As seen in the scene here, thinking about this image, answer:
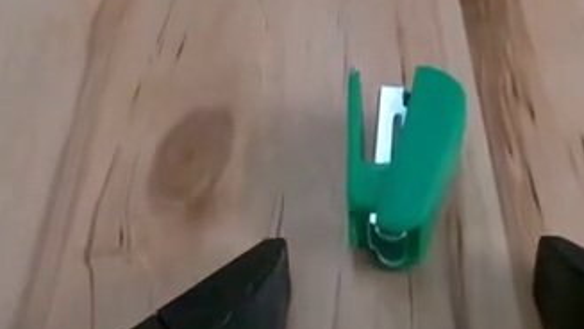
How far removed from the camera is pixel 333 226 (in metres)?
0.115

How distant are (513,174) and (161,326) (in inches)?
3.05

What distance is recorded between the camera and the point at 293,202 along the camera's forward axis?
0.119 metres

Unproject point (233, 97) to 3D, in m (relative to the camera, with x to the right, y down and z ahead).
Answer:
(-0.013, -0.016, 0.136)

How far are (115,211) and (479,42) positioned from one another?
92 mm

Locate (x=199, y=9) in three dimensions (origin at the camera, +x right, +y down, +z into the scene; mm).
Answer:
(-23, -40, 153)

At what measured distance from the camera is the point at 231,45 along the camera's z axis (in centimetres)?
14.5

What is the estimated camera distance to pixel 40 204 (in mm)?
125

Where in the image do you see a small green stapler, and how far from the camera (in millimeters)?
[404, 161], 102 millimeters

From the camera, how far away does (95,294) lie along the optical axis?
0.113 meters

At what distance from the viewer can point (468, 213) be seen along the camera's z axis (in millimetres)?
113

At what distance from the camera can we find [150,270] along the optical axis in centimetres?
11.4

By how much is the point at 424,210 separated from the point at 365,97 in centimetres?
4.2

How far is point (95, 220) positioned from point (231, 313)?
0.056 m

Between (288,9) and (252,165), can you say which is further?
(288,9)

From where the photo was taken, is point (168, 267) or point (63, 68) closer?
point (168, 267)

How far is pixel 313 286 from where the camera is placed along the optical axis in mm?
108

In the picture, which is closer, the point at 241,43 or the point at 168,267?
the point at 168,267
